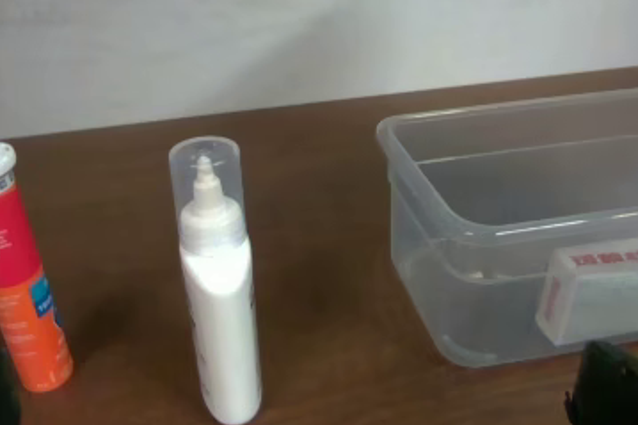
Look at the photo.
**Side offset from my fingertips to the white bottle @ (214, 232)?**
The side offset from the fingertips to the white bottle @ (214, 232) works out to 3.5 cm to the left.

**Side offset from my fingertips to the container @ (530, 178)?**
The side offset from the fingertips to the container @ (530, 178) works out to 16.0 cm to the right.

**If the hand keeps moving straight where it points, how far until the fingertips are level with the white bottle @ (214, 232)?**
The white bottle @ (214, 232) lies ahead of the gripper tips, along the gripper axis, by 13.3 cm.

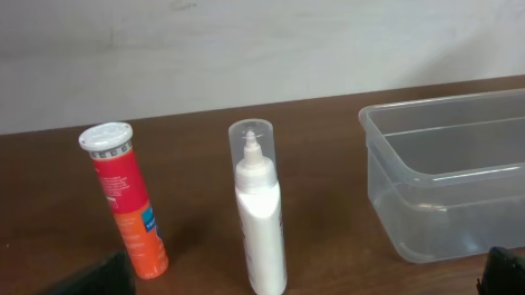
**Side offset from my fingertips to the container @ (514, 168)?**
The side offset from the fingertips to the container @ (514, 168) works out to 15.3 cm to the right.

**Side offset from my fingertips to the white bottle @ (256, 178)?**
The side offset from the fingertips to the white bottle @ (256, 178) works out to 3.5 cm to the left.

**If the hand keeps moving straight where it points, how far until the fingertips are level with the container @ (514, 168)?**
The container @ (514, 168) lies ahead of the gripper tips, along the gripper axis, by 16.2 cm.

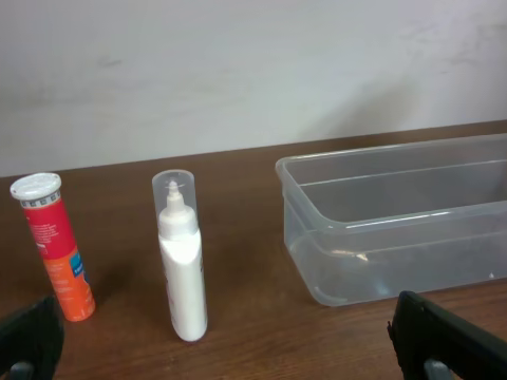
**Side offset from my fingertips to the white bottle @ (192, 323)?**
The side offset from the fingertips to the white bottle @ (192, 323) works out to 3.0 cm to the left.

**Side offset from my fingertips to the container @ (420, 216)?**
The side offset from the fingertips to the container @ (420, 216) works out to 15.0 cm to the right.

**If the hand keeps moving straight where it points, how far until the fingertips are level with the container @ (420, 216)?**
The container @ (420, 216) lies ahead of the gripper tips, along the gripper axis, by 16.1 cm.

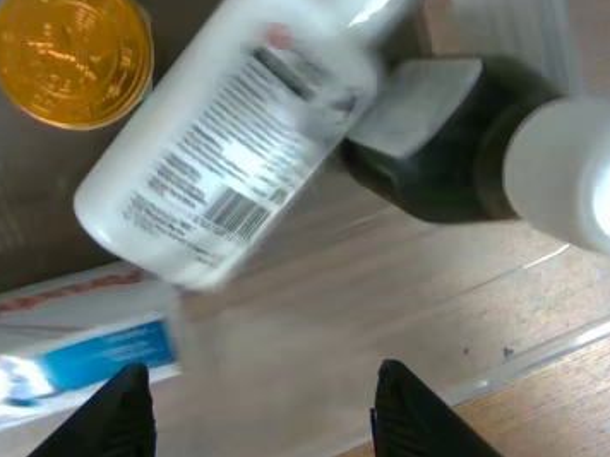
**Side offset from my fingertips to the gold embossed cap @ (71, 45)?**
The side offset from the fingertips to the gold embossed cap @ (71, 45) works out to 4.9 cm to the left.

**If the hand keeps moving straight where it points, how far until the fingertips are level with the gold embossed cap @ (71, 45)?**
The gold embossed cap @ (71, 45) lies ahead of the gripper tips, along the gripper axis, by 7.2 cm.

